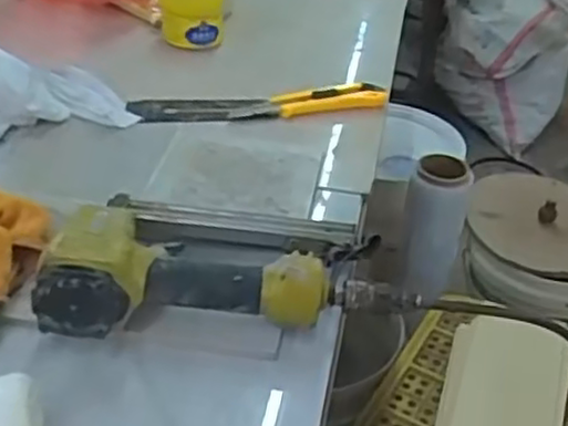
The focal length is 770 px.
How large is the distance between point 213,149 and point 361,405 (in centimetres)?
52.0

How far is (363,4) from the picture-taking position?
1206 millimetres

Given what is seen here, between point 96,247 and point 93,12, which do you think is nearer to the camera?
point 96,247

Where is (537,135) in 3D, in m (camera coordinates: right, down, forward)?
(0.770, -0.236, 2.297)

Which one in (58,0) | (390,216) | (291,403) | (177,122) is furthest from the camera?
(390,216)

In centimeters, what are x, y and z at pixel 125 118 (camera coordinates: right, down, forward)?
(-16.1, -9.6, 81.2)

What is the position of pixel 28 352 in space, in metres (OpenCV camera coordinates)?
(-0.179, 0.098, 0.561)

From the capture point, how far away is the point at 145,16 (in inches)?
42.10

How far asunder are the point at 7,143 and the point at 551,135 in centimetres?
182.2

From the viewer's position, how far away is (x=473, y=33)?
223.6cm

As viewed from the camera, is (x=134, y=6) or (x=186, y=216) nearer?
(x=186, y=216)

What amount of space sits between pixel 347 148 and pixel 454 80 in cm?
153.0

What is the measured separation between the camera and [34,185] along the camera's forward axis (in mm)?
733

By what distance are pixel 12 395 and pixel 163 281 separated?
0.128 metres

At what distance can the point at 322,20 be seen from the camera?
116.2 centimetres

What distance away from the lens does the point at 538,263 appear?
1319mm

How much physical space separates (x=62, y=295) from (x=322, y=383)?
18.7 cm

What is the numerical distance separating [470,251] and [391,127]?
0.944 feet

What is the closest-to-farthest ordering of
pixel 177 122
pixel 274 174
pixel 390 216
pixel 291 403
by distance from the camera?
pixel 291 403
pixel 274 174
pixel 177 122
pixel 390 216

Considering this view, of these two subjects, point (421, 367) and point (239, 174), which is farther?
point (421, 367)

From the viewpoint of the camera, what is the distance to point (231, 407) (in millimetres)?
523

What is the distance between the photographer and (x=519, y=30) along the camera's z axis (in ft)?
6.920

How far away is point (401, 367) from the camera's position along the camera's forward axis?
109.7 cm
